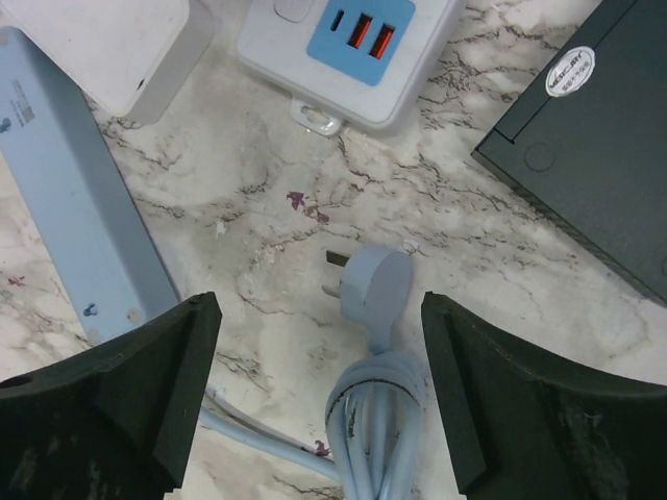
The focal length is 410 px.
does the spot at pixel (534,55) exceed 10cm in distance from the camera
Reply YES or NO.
YES
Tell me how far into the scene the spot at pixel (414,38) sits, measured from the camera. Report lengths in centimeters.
It's 15.6cm away.
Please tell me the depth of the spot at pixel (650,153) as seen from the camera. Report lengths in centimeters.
Looks like 14.5cm.
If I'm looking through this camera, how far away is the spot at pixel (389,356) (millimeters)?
I'd say 188mm.
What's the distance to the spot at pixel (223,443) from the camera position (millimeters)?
238mm from the camera.
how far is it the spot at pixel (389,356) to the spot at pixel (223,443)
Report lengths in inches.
Roughly 4.8in in a straight line.
